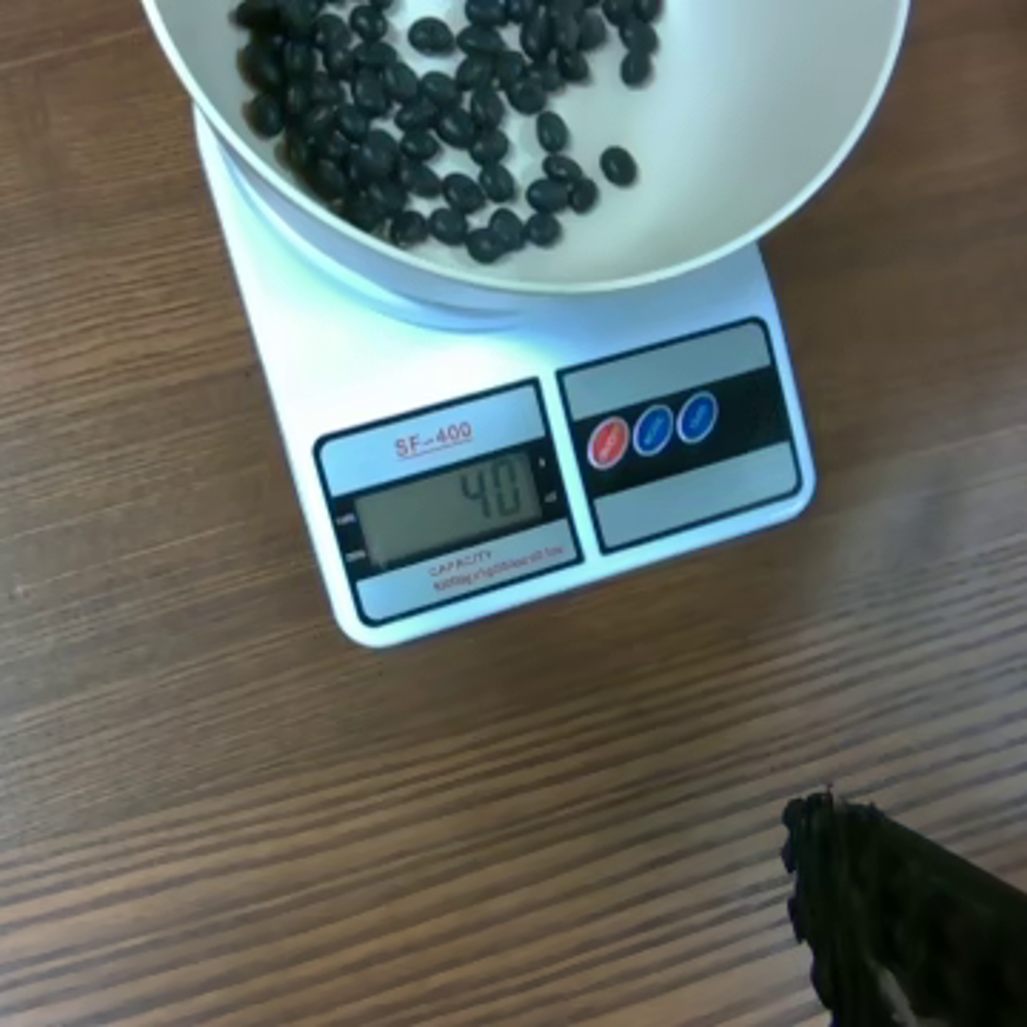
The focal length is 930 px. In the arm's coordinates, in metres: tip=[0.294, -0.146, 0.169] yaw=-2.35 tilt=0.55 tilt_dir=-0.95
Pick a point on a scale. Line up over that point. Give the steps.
Scale: pixel (569, 500)
Where the gripper would land: (315, 681)
Gap right in the image ≈ 0.071 m
Gap up in the image ≈ 0.053 m
Image right, in the arm's axes = (cos(yaw), sin(yaw)) = (cos(-2.35), sin(-2.35)) = (-0.703, -0.711)
Image up, in the arm's axes = (-sin(yaw), cos(yaw)) = (0.711, -0.703)
Move = gap right × image right + gap up × image up = 0.071 × (-0.703, -0.711) + 0.053 × (0.711, -0.703) = (-0.012, -0.088) m
New position = tip + move = (0.294, -0.146) + (-0.012, -0.088) = (0.282, -0.234) m
Length of the move = √((-0.012)² + (-0.088)²) = 0.089 m
Lined up before moving (within 0.02 m)? 0.089 ≥ 0.02, so no
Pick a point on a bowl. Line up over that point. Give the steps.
Bowl: pixel (723, 172)
Where the gripper would land: (315, 681)
Gap right in the image ≈ 0.094 m
Gap up in the image ≈ 0.130 m
Image right, in the arm's axes = (cos(yaw), sin(yaw)) = (cos(-2.35), sin(-2.35)) = (-0.703, -0.711)
Image up, in the arm's axes = (-sin(yaw), cos(yaw)) = (0.711, -0.703)
Move = gap right × image right + gap up × image up = 0.094 × (-0.703, -0.711) + 0.130 × (0.711, -0.703) = (0.026, -0.158) m
New position = tip + move = (0.294, -0.146) + (0.026, -0.158) = (0.320, -0.304) m
Length of the move = √(0.026² + (-0.158)²) = 0.160 m
Lined up before moving (within 0.02 m)? 0.160 ≥ 0.02, so no
